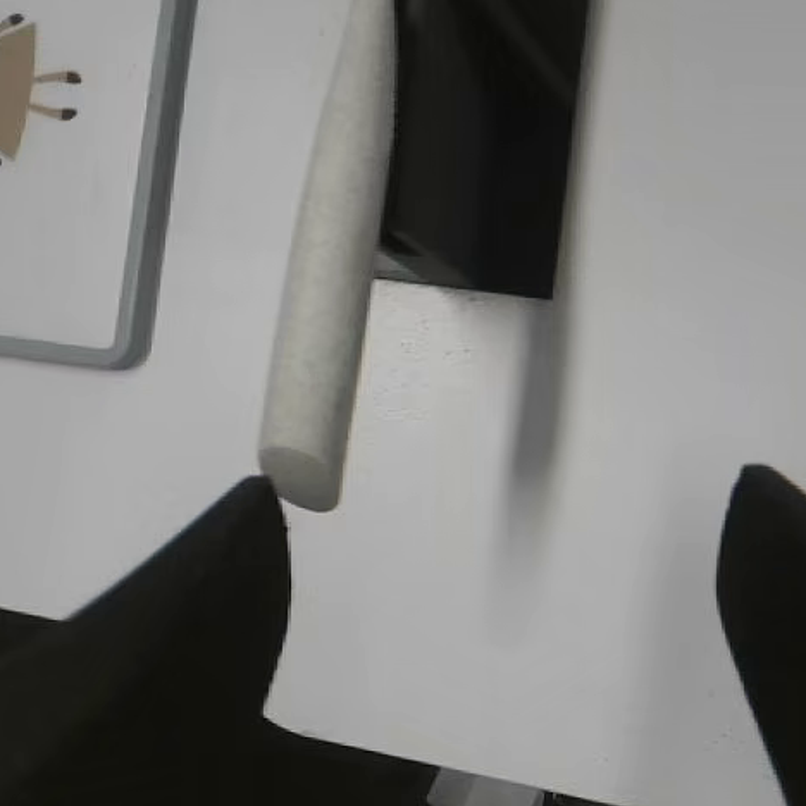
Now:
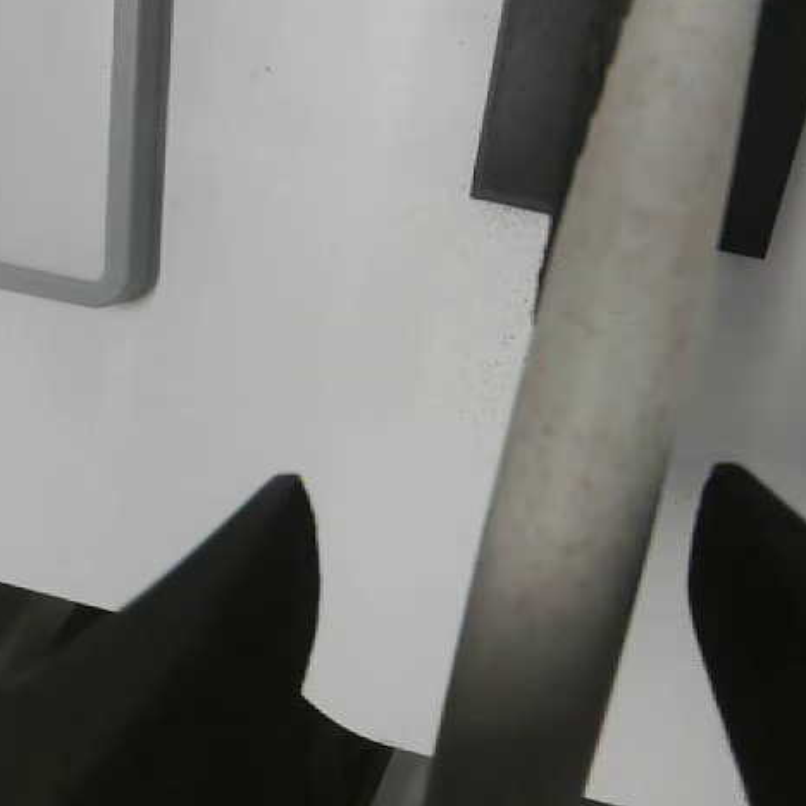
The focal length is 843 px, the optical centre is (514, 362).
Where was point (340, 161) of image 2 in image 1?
[278, 261]
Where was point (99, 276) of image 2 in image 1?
[109, 345]
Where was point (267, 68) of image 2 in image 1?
[234, 208]
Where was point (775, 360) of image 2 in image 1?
[572, 370]
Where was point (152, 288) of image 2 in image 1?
[144, 359]
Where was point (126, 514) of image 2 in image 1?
[106, 538]
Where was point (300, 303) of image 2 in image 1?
[247, 359]
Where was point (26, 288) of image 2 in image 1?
[57, 360]
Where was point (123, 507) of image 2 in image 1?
[104, 533]
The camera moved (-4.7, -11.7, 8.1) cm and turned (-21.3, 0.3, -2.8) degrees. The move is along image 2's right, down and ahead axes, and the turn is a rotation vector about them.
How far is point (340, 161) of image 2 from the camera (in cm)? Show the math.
Match in image 1: (278, 261)
Lens distortion: small
Without the rotation = (278, 261) rotated by (21.3, -0.3, 2.8) degrees = (257, -103)
Shift in y = -103 − 161 = -264 px
Pixels from centre = -103 − 362 = -465 px
Depth = (focal length × move down − pixels from centre × move ahead) ÷ shift = (843 × (-11.7) − (-465) × 8.1) ÷ (-264) = (-9863.1 − (-3766.5)) ÷ (-264) = -6096.6 ÷ (-264) = 23.1 cm
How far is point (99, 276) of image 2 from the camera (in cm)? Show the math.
Match in image 1: (109, 345)
Lens distortion: small
Without the rotation = (109, 345) rotated by (21.3, -0.3, 2.8) degrees = (78, -10)
Shift in y = -10 − 276 = -286 px
Pixels from centre = -10 − 362 = -372 px
Depth = (focal length × move down − pixels from centre × move ahead) ÷ shift = (843 × (-11.7) − (-372) × 8.1) ÷ (-286) = (-9863.1 − (-3013.2)) ÷ (-286) = -6849.9 ÷ (-286) = 24.0 cm
